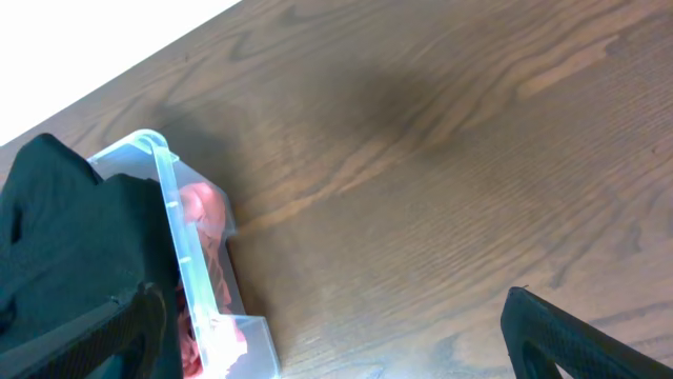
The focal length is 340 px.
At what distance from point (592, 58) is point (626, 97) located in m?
0.054

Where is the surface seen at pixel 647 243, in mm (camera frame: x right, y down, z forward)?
(283, 50, 305)

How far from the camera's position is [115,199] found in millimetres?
286

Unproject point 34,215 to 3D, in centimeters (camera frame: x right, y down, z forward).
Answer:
(-26.6, 2.4, 30.0)

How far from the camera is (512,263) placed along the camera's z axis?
0.330 metres

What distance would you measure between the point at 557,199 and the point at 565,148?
0.178 feet

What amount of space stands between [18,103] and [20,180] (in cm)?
33.9

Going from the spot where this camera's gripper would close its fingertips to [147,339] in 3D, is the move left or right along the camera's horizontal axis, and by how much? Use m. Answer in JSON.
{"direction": "left", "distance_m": 0.047}

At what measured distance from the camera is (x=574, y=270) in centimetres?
31.5

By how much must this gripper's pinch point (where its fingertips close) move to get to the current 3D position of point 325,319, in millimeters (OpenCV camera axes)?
(-8, 106, 270)

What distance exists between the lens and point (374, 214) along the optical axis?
38.0cm

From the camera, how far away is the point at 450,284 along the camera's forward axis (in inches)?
13.40

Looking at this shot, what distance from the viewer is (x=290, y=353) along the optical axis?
36.5cm

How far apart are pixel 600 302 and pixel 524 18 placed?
31.5 cm

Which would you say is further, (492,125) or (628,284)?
(492,125)

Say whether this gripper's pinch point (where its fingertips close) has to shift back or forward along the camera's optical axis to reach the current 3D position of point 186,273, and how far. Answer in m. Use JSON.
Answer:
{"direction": "forward", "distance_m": 0.174}

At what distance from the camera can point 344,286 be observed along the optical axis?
14.51 inches

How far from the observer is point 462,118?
0.383m

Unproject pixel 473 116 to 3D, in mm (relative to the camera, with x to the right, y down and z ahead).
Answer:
(156, -80, 379)

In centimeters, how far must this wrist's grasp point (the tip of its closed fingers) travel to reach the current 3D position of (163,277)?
24.0

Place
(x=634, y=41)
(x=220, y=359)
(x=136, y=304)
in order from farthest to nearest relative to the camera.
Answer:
(x=634, y=41) → (x=220, y=359) → (x=136, y=304)

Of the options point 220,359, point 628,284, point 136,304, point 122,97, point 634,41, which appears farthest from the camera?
point 122,97

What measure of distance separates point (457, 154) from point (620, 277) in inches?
7.20

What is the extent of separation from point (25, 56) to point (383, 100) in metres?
0.509

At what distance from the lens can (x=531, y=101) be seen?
36.7cm

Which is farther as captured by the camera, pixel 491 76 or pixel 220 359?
pixel 491 76

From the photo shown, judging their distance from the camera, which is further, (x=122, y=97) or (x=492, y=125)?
(x=122, y=97)
